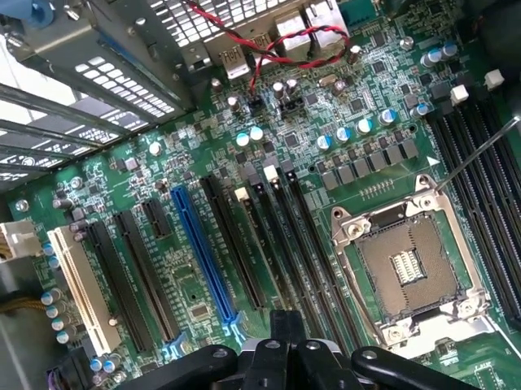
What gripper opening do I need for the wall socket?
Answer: Not in the image.
